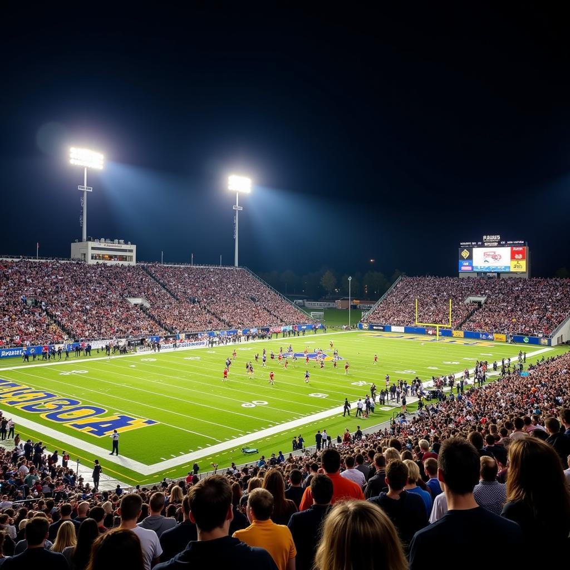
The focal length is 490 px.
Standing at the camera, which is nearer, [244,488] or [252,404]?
[244,488]

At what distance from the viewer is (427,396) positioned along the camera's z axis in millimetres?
29109

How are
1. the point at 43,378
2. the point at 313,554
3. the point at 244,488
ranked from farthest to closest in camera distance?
the point at 43,378 > the point at 244,488 > the point at 313,554

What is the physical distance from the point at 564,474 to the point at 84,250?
65.4m

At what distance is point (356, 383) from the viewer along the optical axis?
33125 millimetres

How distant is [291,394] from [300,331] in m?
38.4

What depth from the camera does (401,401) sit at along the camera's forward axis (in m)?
28.8

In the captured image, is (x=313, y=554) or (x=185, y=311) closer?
(x=313, y=554)

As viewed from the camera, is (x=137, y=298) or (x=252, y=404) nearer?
(x=252, y=404)

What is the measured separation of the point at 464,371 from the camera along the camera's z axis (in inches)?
1378

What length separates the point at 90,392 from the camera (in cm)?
2873

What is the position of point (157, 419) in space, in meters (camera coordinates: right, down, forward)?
(-6.19, 6.54, 23.97)

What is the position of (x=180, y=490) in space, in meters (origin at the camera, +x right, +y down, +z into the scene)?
(-1.74, 3.43, 8.23)

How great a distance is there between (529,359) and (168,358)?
31691 mm

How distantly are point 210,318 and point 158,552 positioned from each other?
57410mm

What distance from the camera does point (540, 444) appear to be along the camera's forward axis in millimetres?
3213

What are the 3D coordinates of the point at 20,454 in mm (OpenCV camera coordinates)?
(-9486, 6075, 17656)

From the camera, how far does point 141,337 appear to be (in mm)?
50219

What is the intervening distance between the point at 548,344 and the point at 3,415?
52227 millimetres

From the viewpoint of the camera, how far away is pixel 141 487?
15758mm

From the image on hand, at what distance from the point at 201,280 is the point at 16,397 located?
44.8 metres

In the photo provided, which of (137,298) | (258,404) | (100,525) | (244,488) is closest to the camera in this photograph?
(100,525)

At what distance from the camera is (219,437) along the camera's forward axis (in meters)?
21.4
